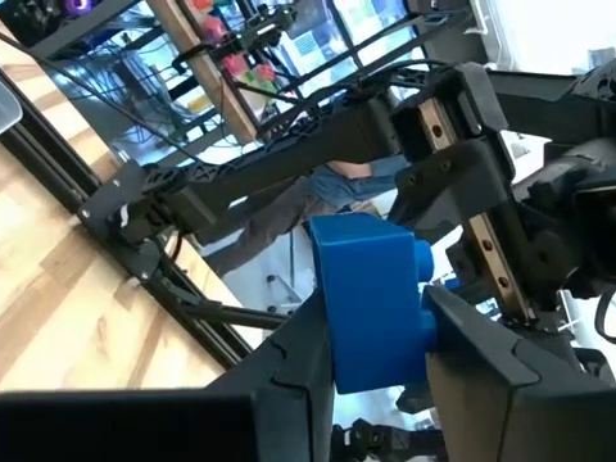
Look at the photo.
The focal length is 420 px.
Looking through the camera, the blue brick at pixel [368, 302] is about 3.4 inches away.
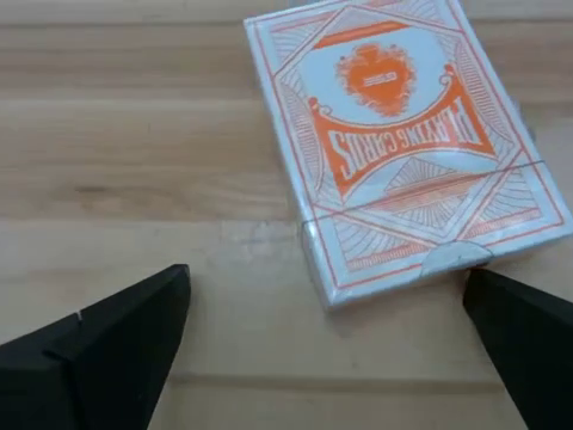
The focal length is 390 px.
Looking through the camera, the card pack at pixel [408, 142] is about 3.7 inches away.
